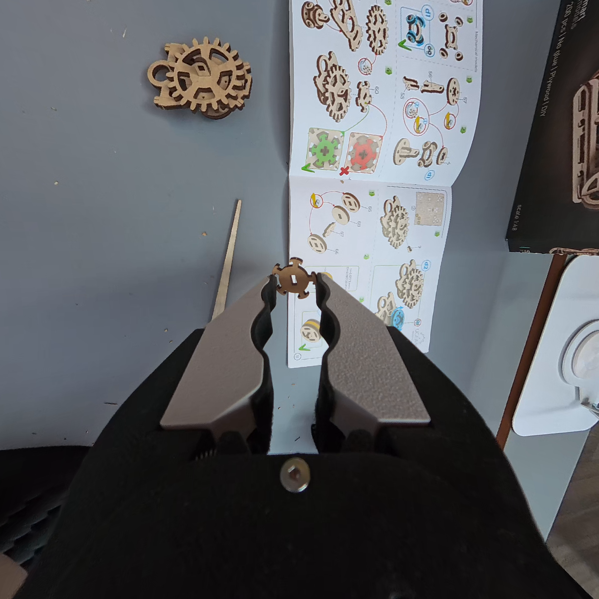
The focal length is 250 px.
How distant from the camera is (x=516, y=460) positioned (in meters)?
0.330

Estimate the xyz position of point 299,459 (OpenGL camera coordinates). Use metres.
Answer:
(0.000, -0.033, -0.053)

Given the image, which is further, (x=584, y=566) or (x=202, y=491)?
(x=584, y=566)

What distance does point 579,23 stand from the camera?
189 millimetres

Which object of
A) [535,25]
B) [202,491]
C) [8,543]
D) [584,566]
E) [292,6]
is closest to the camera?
[202,491]

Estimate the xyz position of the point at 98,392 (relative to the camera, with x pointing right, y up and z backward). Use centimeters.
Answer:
(-14.8, -6.9, -18.5)

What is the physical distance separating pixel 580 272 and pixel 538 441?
8.84 inches

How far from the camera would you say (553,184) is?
0.204 meters

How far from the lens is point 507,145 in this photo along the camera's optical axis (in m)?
0.220

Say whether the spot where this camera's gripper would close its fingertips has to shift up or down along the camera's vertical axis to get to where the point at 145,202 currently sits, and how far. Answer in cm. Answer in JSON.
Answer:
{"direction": "up", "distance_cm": 5.0}

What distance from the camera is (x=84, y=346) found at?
6.93 inches

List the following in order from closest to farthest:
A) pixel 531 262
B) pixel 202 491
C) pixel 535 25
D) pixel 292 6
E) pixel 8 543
pixel 202 491 < pixel 292 6 < pixel 8 543 < pixel 535 25 < pixel 531 262

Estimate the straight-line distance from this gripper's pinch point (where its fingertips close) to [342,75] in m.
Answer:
0.135

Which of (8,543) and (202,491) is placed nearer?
(202,491)

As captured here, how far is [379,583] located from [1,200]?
23.9 centimetres

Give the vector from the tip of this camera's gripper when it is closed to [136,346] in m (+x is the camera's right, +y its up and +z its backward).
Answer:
(-0.118, -0.048, -0.031)

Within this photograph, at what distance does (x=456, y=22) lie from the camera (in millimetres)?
178

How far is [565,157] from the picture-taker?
197 millimetres

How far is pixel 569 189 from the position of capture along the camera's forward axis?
194mm

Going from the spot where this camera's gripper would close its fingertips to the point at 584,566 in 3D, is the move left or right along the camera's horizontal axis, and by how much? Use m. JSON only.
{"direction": "right", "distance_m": 2.527}

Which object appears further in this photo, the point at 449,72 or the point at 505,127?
the point at 505,127

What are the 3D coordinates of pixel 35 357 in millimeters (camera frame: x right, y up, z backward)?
(-179, -39, -170)

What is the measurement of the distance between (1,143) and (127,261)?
85mm

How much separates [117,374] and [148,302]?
6.0 cm

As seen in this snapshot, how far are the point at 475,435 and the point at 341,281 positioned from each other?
0.519 ft

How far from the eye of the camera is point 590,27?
18.4 cm

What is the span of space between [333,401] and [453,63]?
0.809ft
